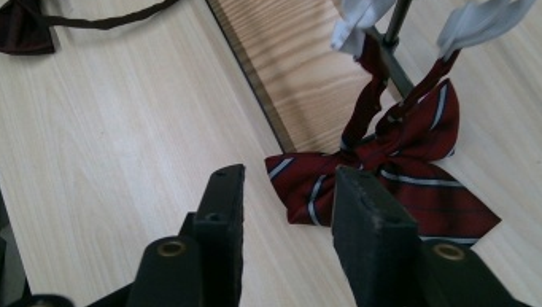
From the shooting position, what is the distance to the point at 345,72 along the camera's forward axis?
0.266 meters

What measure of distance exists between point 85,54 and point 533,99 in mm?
361

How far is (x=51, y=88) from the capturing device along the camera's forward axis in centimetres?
29.6

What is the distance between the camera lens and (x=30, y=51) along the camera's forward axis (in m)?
0.294

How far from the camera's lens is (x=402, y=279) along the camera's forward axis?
73mm

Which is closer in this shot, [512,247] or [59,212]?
[512,247]

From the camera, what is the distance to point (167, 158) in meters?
0.275

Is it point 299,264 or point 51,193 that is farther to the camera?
point 51,193

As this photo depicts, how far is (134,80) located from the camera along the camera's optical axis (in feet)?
0.953

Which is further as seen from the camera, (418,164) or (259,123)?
(259,123)

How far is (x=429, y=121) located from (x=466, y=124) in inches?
2.56

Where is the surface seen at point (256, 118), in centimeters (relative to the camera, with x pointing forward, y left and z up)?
(27.5, 1.2, 2.8)

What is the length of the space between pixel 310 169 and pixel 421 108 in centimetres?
7.7

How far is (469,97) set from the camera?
26.6cm

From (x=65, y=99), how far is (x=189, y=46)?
0.385 ft

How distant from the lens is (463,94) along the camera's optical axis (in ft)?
0.877

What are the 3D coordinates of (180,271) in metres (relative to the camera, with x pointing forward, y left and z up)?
(0.060, 0.016, -0.021)

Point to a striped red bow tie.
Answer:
[387,180]
